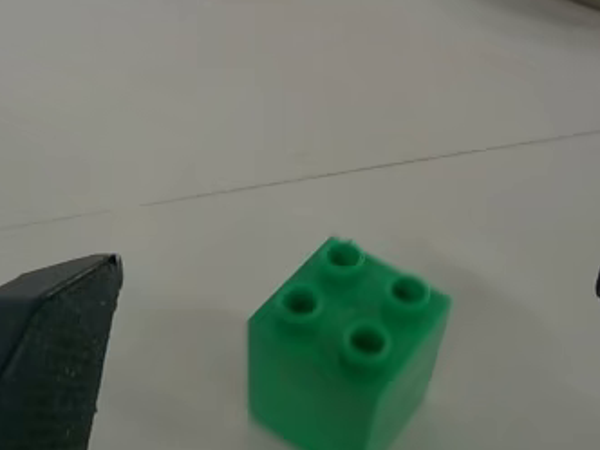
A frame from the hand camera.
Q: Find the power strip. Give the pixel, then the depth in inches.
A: I can't find the power strip in this picture.
Q: Let me check the distance from point column 398, row 445 to point column 434, row 293.
A: roughly 1.5 in
